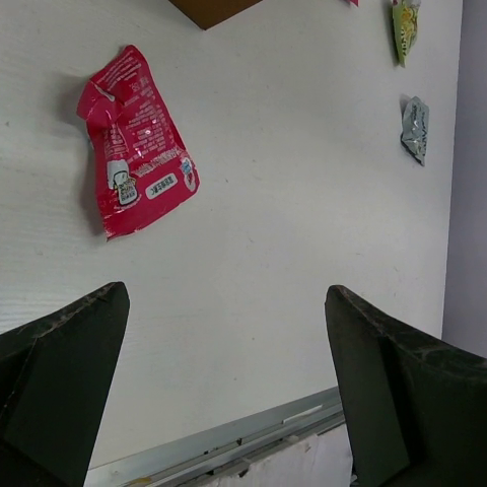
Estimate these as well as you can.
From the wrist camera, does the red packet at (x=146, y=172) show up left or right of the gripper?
left

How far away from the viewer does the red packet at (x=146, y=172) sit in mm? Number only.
250

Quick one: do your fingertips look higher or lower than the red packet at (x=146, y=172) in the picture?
lower

